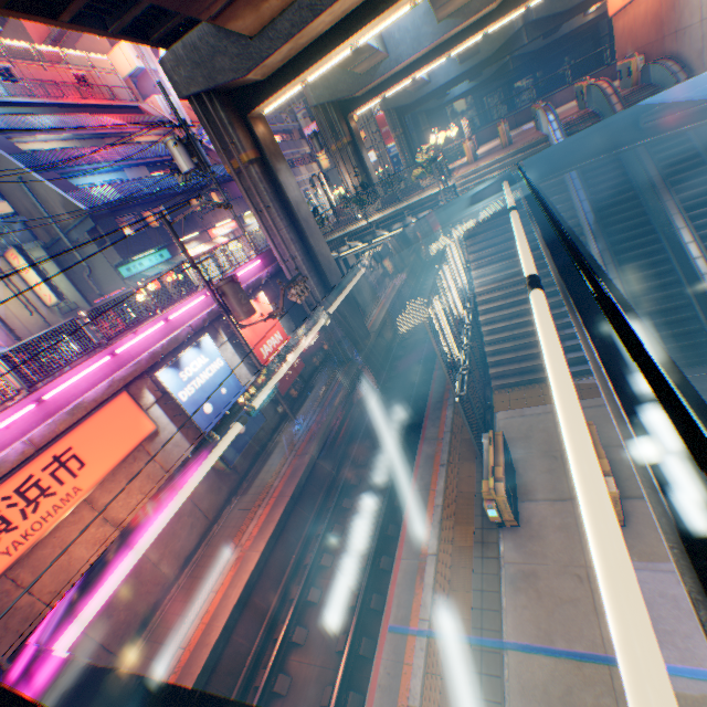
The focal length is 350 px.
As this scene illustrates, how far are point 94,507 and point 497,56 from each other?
51896 millimetres

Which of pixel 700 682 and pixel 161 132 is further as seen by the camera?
pixel 161 132

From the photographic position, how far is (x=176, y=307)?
13.7 metres

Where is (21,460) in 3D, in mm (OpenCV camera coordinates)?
(-7997, 2568, 8516)

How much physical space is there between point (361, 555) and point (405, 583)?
2825 millimetres

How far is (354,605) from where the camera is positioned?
9406 mm

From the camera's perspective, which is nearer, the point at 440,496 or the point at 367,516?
the point at 440,496

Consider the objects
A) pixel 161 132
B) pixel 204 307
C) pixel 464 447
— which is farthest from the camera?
pixel 161 132

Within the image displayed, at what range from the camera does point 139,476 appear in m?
10.9

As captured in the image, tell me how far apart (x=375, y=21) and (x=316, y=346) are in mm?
14452

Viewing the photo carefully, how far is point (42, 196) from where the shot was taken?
2128cm

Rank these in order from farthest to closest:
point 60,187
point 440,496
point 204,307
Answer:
1. point 60,187
2. point 204,307
3. point 440,496

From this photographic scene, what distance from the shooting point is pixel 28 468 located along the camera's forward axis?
28.3ft

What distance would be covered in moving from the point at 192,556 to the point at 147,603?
1683 millimetres

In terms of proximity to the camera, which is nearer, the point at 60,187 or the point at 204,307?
the point at 204,307

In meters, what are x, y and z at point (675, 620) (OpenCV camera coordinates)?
(5.19, 4.30, 5.70)

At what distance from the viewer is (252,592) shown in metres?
10.3

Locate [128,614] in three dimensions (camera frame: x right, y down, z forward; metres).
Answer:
(-6.27, 7.29, 9.86)

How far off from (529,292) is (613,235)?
13.5 meters

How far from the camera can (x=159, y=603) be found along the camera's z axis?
10.6 meters

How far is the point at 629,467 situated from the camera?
8.06 metres

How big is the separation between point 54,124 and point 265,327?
24115 millimetres

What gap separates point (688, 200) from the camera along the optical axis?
11617 mm
